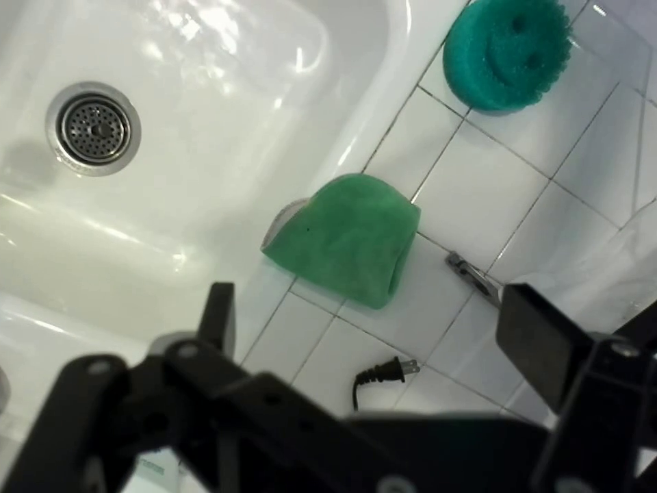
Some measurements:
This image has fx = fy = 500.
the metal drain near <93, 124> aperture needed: 11.0 cm.
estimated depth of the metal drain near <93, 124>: 62.4 cm.
